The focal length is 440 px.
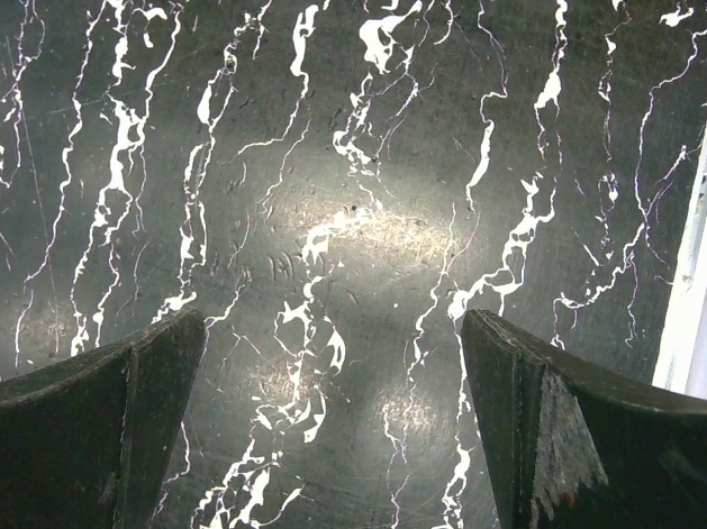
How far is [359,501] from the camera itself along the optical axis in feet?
0.985

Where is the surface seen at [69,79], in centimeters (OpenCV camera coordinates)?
(-20.5, -13.3, 31.6)

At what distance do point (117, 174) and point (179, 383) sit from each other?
24.1 cm

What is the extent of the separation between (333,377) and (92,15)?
1.023 feet

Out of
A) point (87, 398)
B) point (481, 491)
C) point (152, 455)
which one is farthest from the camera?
point (481, 491)

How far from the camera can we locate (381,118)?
1.014 ft

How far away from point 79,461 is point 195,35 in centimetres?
31.6

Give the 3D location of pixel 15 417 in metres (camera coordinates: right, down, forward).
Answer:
(-0.049, 0.022, 0.064)

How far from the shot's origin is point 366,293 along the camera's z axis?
1.000ft

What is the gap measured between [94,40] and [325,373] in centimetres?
28.9

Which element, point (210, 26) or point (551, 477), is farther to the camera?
point (210, 26)

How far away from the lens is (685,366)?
12.13 inches

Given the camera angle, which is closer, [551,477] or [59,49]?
[551,477]

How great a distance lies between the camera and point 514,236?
11.95 inches

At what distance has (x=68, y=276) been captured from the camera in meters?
0.311

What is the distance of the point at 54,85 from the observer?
0.316 meters

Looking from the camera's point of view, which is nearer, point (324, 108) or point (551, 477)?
point (551, 477)

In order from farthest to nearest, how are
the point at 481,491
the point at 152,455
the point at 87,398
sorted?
the point at 481,491 → the point at 152,455 → the point at 87,398

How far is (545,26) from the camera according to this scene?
12.13 inches

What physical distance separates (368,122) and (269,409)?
210mm

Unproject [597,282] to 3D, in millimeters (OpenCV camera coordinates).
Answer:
(168, 12, 301)

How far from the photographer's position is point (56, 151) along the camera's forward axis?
1.032 ft

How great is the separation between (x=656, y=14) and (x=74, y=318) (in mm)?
462
